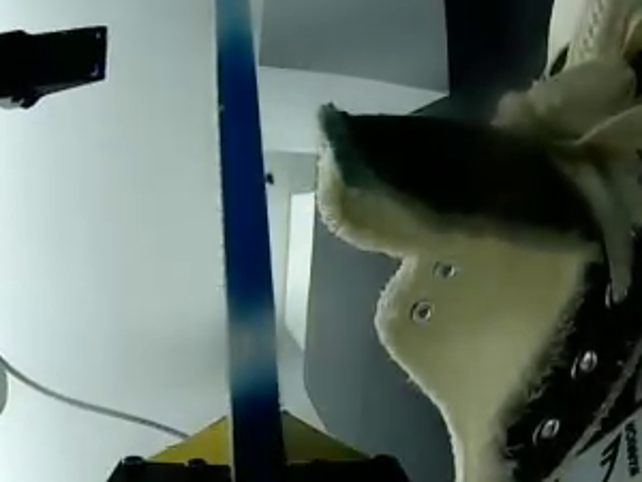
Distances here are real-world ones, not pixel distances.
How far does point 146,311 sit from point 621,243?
1.575 meters

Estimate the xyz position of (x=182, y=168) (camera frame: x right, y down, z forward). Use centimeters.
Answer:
(-46.3, -25.0, 146.7)

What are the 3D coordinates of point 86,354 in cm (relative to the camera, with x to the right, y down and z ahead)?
(-84.4, 41.2, 144.6)

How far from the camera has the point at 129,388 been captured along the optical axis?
1.501 metres

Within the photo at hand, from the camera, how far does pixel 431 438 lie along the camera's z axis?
1.022ft

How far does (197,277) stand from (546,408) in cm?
151.1

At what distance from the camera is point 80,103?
1.352 m

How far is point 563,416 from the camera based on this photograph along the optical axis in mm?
97

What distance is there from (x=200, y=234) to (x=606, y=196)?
4.904 feet

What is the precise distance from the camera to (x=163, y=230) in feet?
4.834

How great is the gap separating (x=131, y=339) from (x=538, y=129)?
5.279 ft

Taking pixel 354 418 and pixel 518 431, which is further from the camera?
pixel 354 418

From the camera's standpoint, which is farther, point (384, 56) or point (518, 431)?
point (384, 56)

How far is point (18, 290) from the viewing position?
4.454 feet

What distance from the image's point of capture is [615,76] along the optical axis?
89mm

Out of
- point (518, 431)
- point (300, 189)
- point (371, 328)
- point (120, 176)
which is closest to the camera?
point (518, 431)

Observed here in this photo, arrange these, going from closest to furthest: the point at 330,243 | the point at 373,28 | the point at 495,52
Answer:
the point at 495,52, the point at 373,28, the point at 330,243

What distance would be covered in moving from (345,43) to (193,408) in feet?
5.169

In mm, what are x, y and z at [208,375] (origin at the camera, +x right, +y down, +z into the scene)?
(-408, 498, 1579)

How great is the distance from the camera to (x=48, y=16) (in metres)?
1.280

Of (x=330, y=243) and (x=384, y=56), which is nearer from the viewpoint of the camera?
(x=384, y=56)

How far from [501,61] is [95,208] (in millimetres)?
1453

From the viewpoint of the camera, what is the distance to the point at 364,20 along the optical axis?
0.294 metres
